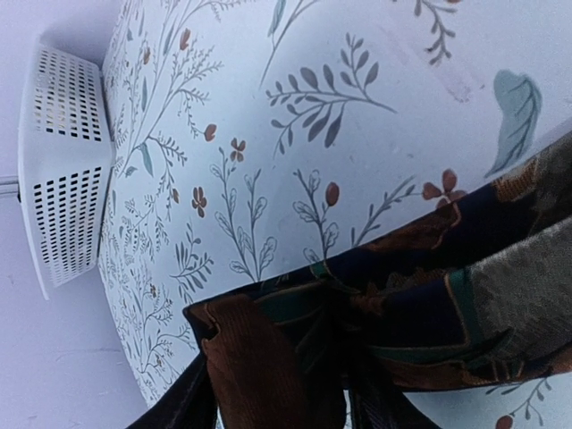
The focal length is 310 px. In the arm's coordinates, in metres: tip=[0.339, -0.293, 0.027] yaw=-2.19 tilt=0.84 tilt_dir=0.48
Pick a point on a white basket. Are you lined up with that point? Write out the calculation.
White basket: at (64, 145)
Going straight down, the gripper lands at: (326, 339)
Error right in the picture: about -0.258 m
Error up in the picture: about 0.100 m
Picture right, in the arm's axes = (cos(yaw), sin(yaw)) = (cos(-2.19), sin(-2.19)) = (-0.580, -0.814)
Picture up, in the arm's axes = (-sin(yaw), cos(yaw)) = (0.814, -0.580)
Move = error right * picture right + error up * picture up = -0.258 * (-0.580, -0.814) + 0.100 * (0.814, -0.580) = (0.231, 0.152) m
Target = tip + move = (0.339, -0.293) + (0.231, 0.152) = (0.570, -0.141) m
Length of the move = sqrt(0.231^2 + 0.152^2) = 0.277 m
Lined up (within 0.02 m)? 0.277 >= 0.02, so no
